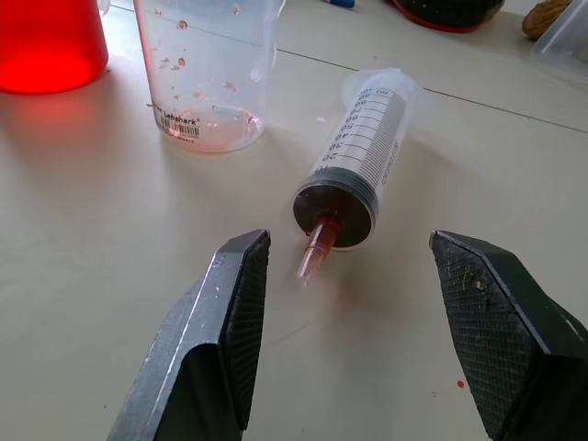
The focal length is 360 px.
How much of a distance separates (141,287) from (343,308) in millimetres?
75

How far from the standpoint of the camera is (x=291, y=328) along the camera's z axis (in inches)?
5.04

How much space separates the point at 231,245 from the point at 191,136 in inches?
4.99

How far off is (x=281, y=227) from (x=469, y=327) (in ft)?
0.31

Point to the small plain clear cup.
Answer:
[207, 69]

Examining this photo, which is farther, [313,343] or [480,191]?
[480,191]

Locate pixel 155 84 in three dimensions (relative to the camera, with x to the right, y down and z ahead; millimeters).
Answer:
(-67, -69, 183)

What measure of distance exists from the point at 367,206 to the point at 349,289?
3.4 cm

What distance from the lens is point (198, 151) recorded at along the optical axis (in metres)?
0.20

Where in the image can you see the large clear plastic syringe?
(354, 166)

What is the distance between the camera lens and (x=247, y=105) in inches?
7.70

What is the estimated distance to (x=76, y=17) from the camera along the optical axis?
209 mm

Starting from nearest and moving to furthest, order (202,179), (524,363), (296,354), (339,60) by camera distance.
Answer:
1. (524,363)
2. (296,354)
3. (202,179)
4. (339,60)

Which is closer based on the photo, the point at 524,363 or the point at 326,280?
the point at 524,363

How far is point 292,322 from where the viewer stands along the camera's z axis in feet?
0.43

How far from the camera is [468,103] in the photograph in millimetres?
287

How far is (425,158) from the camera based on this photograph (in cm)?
22.2

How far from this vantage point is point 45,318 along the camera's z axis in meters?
0.12

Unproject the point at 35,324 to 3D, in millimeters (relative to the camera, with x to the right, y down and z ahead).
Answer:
(-84, 34, 119)
